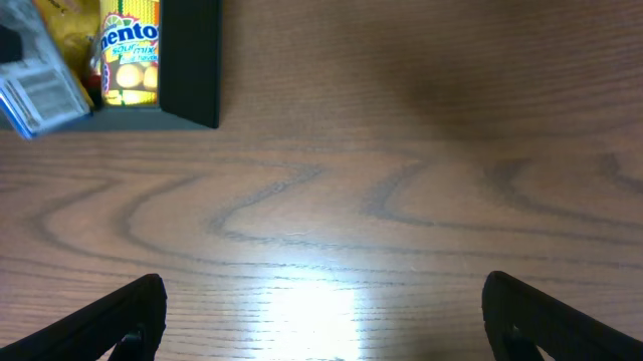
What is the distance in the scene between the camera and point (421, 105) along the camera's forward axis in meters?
0.261

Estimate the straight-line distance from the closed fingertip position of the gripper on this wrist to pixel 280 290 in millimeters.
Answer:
196

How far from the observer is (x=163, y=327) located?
0.096 m

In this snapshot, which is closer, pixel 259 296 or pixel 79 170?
pixel 259 296

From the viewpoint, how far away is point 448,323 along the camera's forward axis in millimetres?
256

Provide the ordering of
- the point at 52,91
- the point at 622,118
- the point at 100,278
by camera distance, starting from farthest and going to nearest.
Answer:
the point at 100,278 > the point at 622,118 > the point at 52,91

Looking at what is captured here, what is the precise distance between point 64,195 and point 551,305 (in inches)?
15.18

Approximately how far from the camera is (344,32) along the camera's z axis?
27.2cm

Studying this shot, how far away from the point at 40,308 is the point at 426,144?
0.396 m

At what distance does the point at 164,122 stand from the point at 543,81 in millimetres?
297

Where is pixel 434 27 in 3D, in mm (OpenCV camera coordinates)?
(93, -122, 260)

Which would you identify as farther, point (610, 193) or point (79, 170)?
point (79, 170)

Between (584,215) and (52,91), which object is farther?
(584,215)

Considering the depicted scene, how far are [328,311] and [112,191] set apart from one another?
0.751ft

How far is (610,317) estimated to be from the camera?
23.7cm

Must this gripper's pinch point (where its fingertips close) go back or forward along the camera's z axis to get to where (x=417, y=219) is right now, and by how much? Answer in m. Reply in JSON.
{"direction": "forward", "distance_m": 0.166}

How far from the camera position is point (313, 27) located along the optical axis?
276mm

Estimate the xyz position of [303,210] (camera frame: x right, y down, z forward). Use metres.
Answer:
(-0.012, 0.026, 0.276)

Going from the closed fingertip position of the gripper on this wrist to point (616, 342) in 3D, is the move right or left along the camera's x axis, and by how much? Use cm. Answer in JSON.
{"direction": "right", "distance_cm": 5.1}

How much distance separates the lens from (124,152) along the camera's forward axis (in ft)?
0.998

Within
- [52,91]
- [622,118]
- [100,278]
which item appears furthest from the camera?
[100,278]

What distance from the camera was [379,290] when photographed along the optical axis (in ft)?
0.868

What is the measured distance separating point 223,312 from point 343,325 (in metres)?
0.106

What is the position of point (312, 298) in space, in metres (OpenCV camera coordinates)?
(-0.005, 0.100, 0.273)

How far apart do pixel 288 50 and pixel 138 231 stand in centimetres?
21.4

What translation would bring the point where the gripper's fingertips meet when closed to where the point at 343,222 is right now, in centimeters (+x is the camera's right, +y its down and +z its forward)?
(2.1, 0.1, 17.5)

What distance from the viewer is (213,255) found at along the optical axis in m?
0.289
